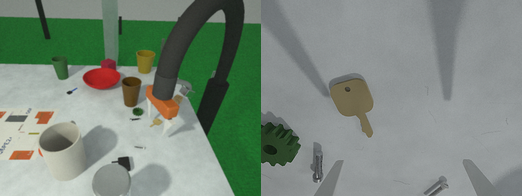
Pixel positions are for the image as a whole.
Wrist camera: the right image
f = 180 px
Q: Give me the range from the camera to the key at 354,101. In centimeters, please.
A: The key at 354,101 sits about 13 centimeters away.
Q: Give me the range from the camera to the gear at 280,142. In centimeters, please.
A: The gear at 280,142 sits about 14 centimeters away.
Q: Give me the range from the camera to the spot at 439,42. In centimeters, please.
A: The spot at 439,42 sits about 11 centimeters away.
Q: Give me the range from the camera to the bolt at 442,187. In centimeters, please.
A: The bolt at 442,187 sits about 17 centimeters away.
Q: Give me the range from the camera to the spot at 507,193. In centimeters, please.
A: The spot at 507,193 sits about 18 centimeters away.
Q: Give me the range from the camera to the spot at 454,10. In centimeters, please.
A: The spot at 454,10 sits about 10 centimeters away.
